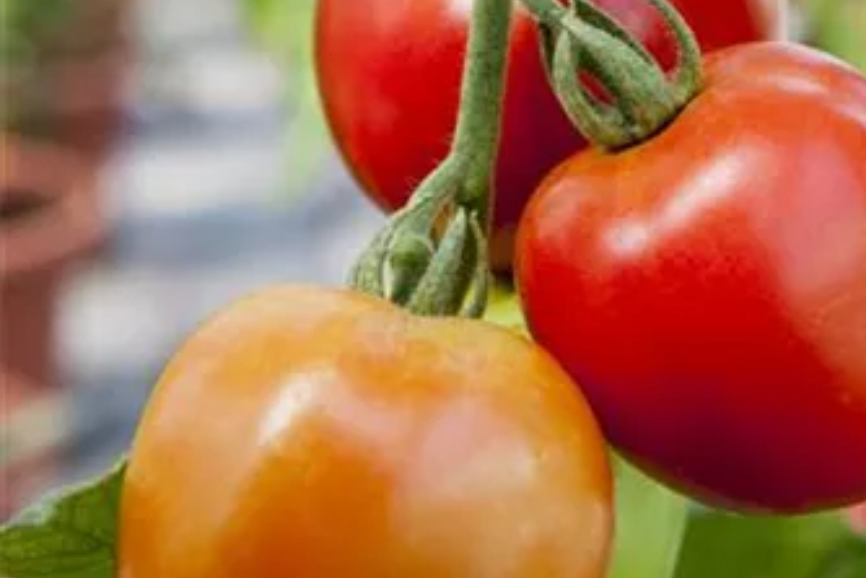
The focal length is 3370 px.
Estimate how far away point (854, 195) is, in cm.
43.9
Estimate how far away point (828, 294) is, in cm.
43.4
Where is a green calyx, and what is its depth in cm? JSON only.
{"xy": [618, 68], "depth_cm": 45.1}
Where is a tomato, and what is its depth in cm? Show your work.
Position in the image: (755, 283)
Endpoints: (724, 50), (792, 511)
Size in pixels = sqrt((792 - 724)**2 + (511 - 50)**2) = 466 px
Physical size ~ 6.1 cm
Distance from the camera = focal length * physical size / size in pixels = 3370 * 6.1 / 466 = 44.1 cm
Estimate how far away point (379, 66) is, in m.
0.500
